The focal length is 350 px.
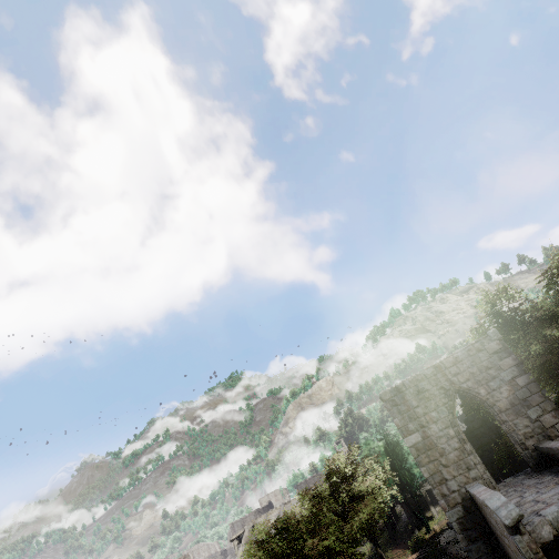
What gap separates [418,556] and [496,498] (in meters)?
20.2

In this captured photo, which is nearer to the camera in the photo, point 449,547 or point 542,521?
point 542,521

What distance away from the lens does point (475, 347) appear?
15.3 meters

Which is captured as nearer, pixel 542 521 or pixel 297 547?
pixel 542 521

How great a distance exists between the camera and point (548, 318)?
45.6ft

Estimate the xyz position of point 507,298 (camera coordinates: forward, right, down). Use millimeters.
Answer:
(15457, 10476, 946)

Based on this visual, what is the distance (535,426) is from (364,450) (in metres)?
21.2

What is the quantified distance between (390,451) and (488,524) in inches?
835

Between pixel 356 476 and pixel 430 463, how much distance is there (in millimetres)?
12472

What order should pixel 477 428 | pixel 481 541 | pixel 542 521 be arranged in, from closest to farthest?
pixel 542 521, pixel 481 541, pixel 477 428

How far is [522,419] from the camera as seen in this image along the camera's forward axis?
13.6 meters

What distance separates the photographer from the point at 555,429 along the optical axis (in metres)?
13.1

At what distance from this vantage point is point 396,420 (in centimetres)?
1509

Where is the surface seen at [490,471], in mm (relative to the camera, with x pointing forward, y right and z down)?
(17576, 11076, 10112)

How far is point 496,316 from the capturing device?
16.6 meters

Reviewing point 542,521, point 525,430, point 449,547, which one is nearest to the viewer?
point 542,521

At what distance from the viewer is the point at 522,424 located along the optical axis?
13.6m

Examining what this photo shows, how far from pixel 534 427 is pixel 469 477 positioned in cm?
327

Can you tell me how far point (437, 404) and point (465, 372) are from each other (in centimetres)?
189

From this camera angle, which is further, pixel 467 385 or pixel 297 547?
pixel 467 385

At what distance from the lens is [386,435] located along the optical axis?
31.6 m

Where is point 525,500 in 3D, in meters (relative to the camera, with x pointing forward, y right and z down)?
(10.35, 7.65, 6.91)

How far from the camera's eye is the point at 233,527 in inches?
2651
